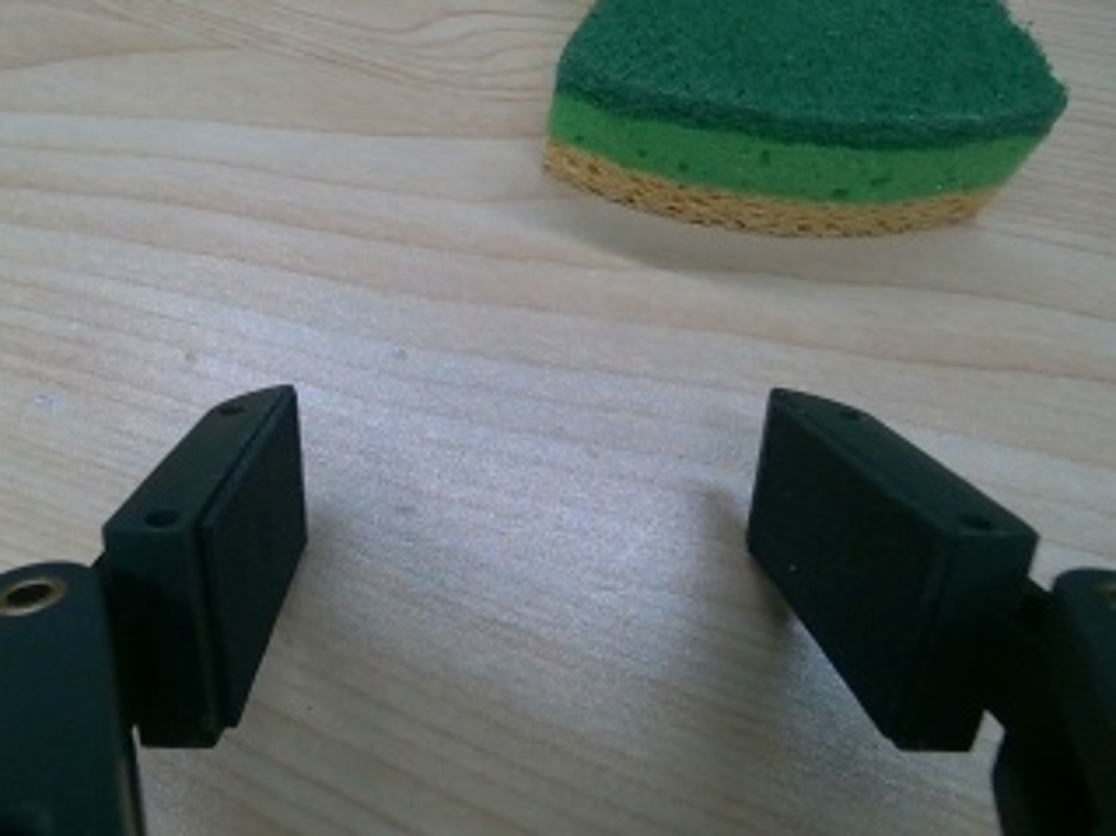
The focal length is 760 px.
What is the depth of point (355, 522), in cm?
11.0
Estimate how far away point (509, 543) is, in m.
0.109
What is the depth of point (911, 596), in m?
0.067
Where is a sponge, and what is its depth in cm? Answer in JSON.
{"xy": [795, 110], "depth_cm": 11.4}
